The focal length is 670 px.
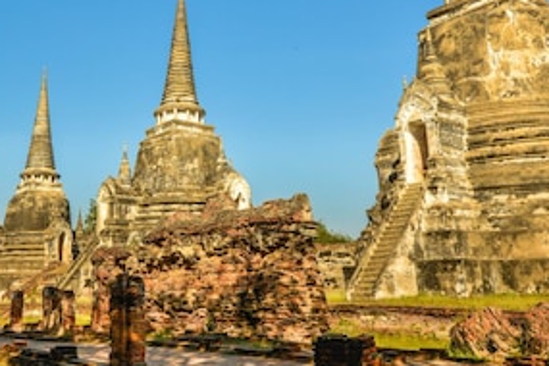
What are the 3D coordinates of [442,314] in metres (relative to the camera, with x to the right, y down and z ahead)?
(3.41, 2.71, 15.02)

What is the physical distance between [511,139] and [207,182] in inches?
633

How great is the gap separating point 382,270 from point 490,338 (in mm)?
6561

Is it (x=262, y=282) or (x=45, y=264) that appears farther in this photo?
(x=45, y=264)

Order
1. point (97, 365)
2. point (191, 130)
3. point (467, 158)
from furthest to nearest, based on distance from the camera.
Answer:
point (191, 130) > point (467, 158) > point (97, 365)

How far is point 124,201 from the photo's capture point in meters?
33.7

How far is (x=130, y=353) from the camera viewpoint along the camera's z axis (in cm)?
1089

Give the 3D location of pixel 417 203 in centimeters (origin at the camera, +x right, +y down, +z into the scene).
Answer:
(400, 53, 2029)

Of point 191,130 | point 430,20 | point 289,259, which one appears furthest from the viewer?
point 191,130

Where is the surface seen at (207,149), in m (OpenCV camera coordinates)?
(-3.52, -1.74, 34.34)

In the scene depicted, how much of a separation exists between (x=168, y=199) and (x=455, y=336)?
21215 mm

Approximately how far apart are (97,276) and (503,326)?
13131 millimetres

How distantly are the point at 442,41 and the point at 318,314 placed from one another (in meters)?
13.6

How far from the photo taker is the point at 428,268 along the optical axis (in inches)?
756

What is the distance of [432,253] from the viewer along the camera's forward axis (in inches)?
765

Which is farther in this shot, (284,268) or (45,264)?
(45,264)

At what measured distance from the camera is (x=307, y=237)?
15.6m

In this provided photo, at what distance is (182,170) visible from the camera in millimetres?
33470

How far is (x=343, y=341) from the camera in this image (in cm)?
795

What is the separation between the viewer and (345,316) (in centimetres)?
1676

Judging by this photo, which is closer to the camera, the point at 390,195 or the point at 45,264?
the point at 390,195

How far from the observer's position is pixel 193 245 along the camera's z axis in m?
17.9

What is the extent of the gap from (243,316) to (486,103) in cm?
1161
